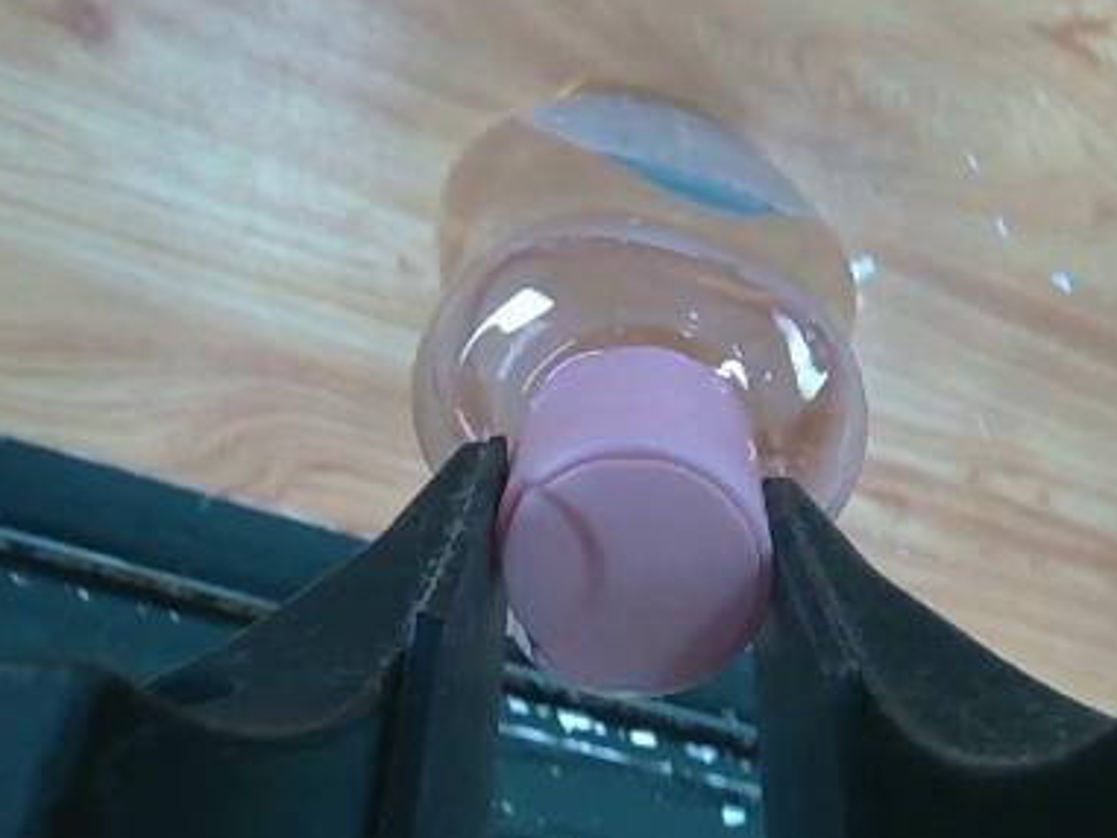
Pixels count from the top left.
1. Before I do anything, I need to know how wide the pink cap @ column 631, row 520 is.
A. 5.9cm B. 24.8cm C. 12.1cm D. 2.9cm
D. 2.9cm
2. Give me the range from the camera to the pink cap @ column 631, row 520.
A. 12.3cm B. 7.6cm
A. 12.3cm
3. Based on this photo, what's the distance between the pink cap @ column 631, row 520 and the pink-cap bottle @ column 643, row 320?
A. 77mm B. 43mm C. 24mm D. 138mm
B. 43mm
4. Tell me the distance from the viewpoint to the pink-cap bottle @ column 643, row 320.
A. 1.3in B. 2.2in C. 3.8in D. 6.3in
D. 6.3in
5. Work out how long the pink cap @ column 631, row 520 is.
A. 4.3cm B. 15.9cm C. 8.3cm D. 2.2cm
A. 4.3cm
